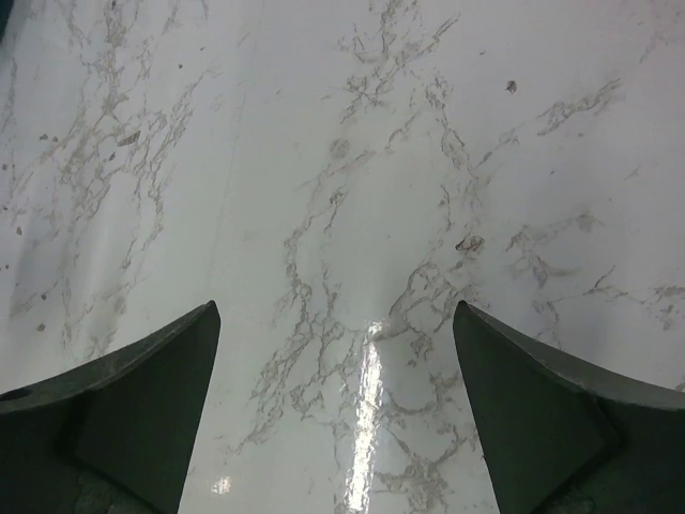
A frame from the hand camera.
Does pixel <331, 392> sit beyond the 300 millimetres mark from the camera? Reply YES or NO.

NO.

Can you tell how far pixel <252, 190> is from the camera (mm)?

Close to 268 millimetres.

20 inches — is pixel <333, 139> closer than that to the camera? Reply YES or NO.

YES.

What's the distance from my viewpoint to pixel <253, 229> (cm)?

Roughly 26.1 centimetres.

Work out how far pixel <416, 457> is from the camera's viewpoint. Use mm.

Roughly 193 millimetres from the viewpoint.

